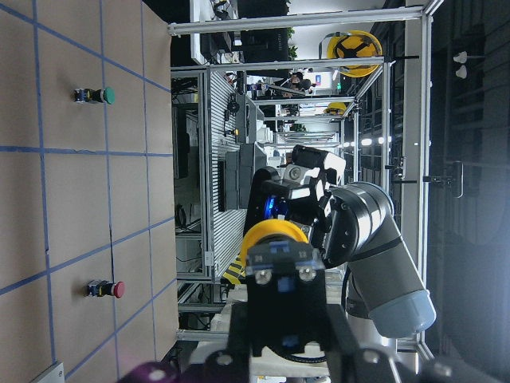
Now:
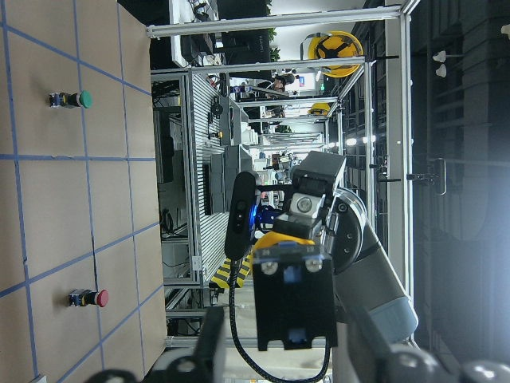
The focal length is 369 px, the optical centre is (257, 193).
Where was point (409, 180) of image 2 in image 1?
[426, 182]
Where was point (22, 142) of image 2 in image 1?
[48, 136]
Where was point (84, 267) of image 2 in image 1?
[101, 259]
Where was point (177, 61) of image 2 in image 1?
[196, 59]
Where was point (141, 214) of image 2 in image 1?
[157, 208]
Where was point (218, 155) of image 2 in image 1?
[234, 153]
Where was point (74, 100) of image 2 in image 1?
[98, 96]
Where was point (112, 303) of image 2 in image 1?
[128, 295]
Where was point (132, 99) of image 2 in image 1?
[152, 95]
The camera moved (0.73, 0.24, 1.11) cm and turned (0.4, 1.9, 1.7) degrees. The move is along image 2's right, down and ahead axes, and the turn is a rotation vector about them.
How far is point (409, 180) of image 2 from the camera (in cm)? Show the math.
Same point in image 1: (426, 182)
Lens distortion: small
Without the rotation = (426, 182) rotated by (-0.4, -1.9, -1.7) degrees = (411, 180)
Disparity in x = 411 - 409 = 2 px, too small to triangulate
Estimated depth ≈ 143.5 cm
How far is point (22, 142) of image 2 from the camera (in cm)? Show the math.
Same point in image 1: (48, 136)
Lens distortion: small
Without the rotation = (48, 136) rotated by (-0.4, -1.9, -1.7) degrees = (30, 144)
Disparity in x = 30 - 22 = 8 px, too small to triangulate
Estimated depth ≈ 71.3 cm
